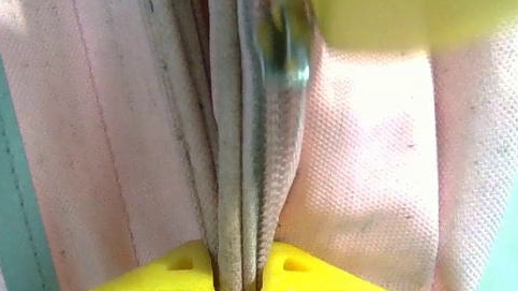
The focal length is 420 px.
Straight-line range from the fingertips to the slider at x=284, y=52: 52 mm.
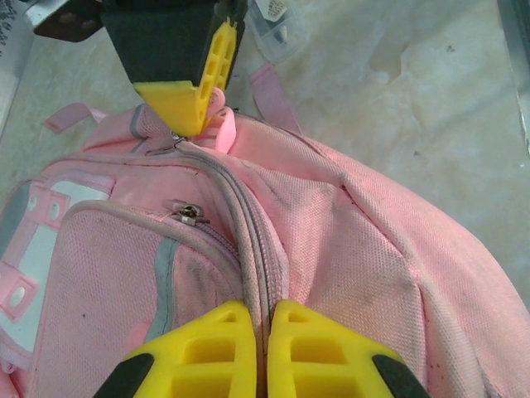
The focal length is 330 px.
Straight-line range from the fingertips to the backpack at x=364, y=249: 46 mm.
